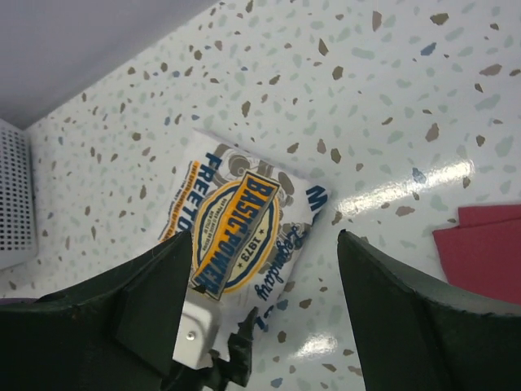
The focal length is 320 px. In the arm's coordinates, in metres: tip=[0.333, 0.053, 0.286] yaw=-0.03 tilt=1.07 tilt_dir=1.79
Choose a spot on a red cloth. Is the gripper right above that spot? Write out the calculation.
Red cloth: at (480, 250)
Going straight down, the gripper lands at: (358, 243)
Gap right in the image ≈ 0.125 m
Gap up in the image ≈ -0.007 m
Image right, in the arm's axes = (cos(yaw), sin(yaw)) = (cos(-0.03), sin(-0.03)) = (1.000, -0.030)
Image up, in the arm's axes = (-sin(yaw), cos(yaw)) = (0.030, 1.000)
Move = gap right × image right + gap up × image up = 0.125 × (1.000, -0.030) + (-0.007) × (0.030, 1.000) = (0.125, -0.011) m
Target = tip + move = (0.333, 0.053) + (0.125, -0.011) = (0.458, 0.042) m
Distance to move = √(0.125² + (-0.011)²) = 0.125 m
Lined up (within 0.02 m)? 0.125 ≥ 0.02, so no
